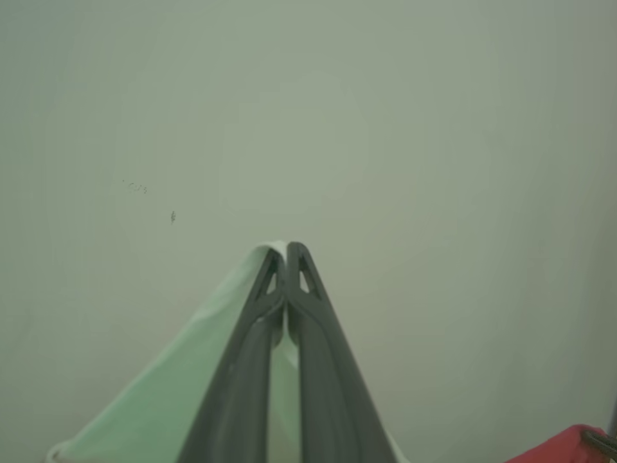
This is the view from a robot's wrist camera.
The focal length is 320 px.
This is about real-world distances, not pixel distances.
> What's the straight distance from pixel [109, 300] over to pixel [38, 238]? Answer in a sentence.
That's roughly 2.8 inches.
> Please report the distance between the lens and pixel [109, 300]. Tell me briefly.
9.5 inches.
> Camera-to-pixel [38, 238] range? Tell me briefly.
Maybe 8.5 inches.
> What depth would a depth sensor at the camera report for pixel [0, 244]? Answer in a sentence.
It's about 8.0 inches away.
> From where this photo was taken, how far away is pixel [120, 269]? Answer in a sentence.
That's 9.8 inches.
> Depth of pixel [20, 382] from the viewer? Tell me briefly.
Close to 8.0 inches.
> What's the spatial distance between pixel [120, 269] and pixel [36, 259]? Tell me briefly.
Approximately 2.4 inches.
